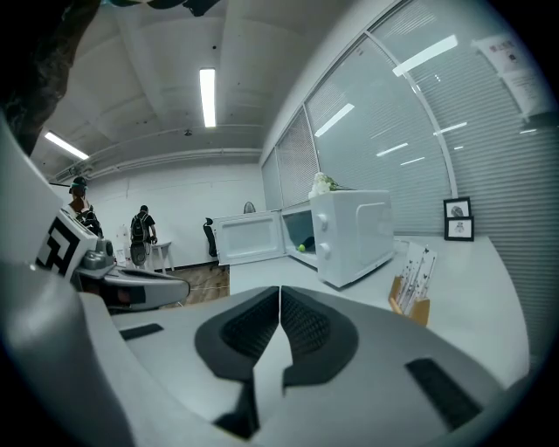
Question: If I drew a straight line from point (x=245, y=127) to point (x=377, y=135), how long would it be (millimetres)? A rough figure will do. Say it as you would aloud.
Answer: Three thousand fifty-three millimetres.

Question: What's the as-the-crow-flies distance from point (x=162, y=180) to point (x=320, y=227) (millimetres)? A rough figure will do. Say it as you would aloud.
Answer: Four thousand thirty-eight millimetres.

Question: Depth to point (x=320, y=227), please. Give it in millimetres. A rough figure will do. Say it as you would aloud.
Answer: Three hundred thirty millimetres.

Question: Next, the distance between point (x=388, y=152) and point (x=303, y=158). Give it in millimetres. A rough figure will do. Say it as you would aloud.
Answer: One thousand eighty millimetres.

